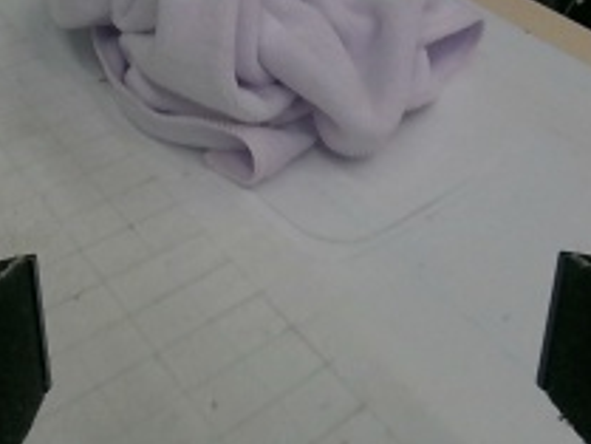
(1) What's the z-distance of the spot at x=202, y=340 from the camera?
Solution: 8.6 inches
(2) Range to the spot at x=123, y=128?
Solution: 11.6 inches
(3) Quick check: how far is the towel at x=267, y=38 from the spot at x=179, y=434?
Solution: 6.5 inches
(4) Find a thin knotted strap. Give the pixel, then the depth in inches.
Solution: This image doesn't seem to have a thin knotted strap in it.
